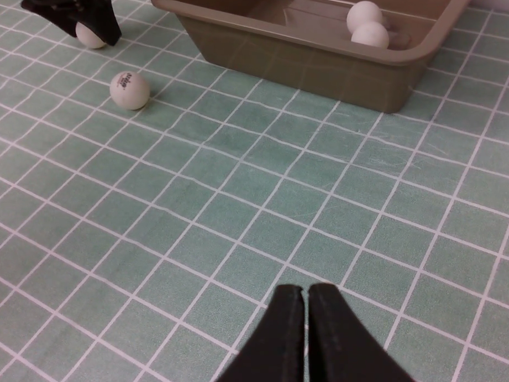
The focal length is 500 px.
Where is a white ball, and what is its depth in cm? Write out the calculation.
Location: (129, 84)
Opposite edges: (110, 90), (150, 90)
Span in the image = 150 - 110 = 40 px
True span ≈ 4.2 cm
Depth = focal length · true span / span in the image = 500 · 4.2 / 40 = 52.5 cm
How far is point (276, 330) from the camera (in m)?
0.093
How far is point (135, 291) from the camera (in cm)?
41.3
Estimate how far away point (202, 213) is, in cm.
45.7
